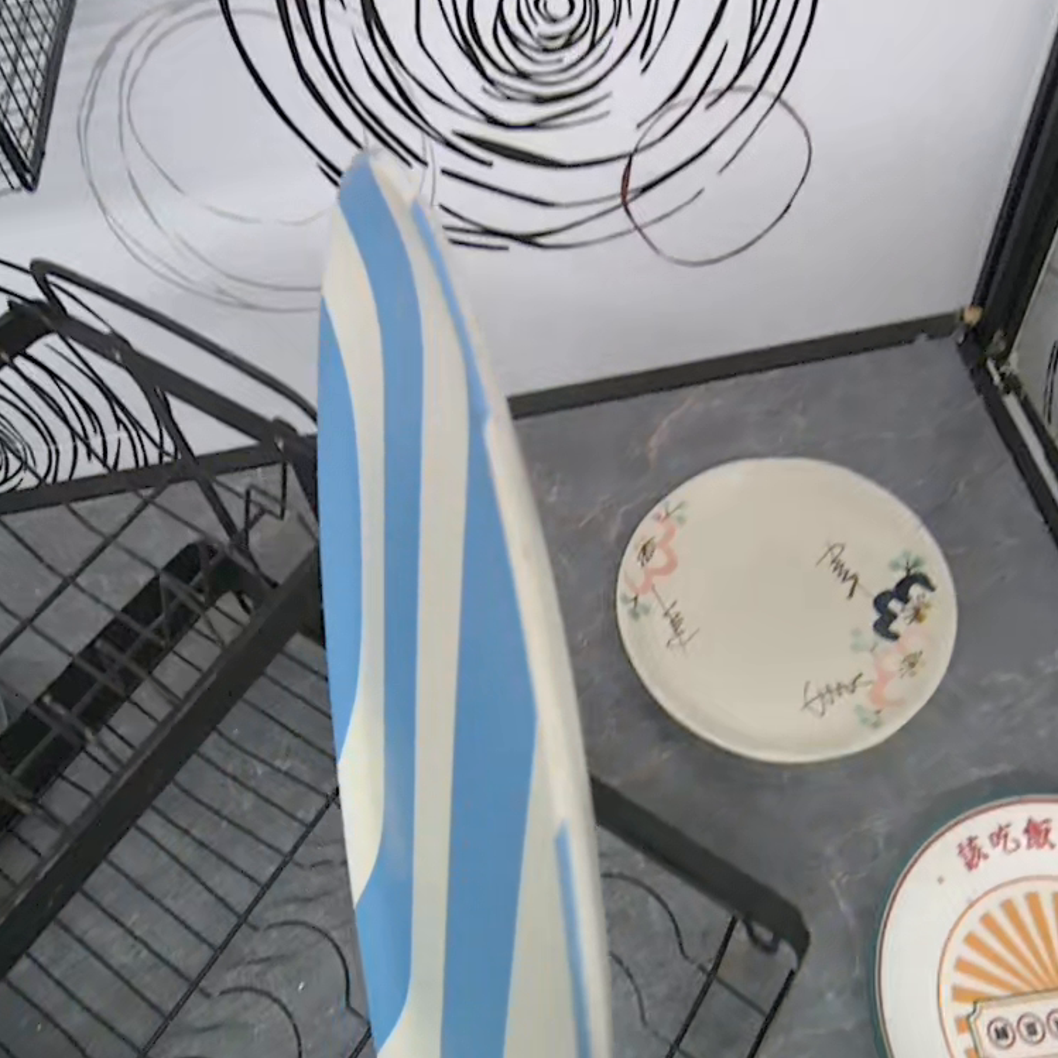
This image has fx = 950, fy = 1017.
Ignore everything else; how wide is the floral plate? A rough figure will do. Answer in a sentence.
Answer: The real-world width of the floral plate is close to 0.20 m.
